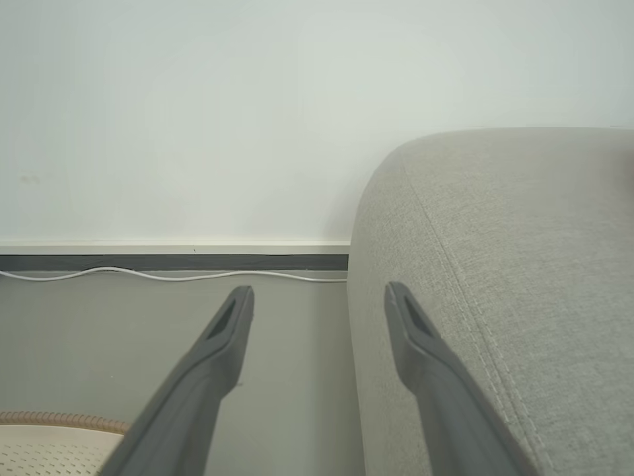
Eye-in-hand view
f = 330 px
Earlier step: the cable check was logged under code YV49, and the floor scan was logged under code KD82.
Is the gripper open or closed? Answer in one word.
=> Open
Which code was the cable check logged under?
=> The cable check was logged under code YV49.
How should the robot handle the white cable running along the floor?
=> Grip it lightly and avoid pulling or sharply bending it.
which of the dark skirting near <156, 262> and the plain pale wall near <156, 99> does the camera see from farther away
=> The dark skirting, I'd say.
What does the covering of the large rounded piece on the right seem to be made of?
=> Woven fabric
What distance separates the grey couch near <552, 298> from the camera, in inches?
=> Approximately 6.4 inches.
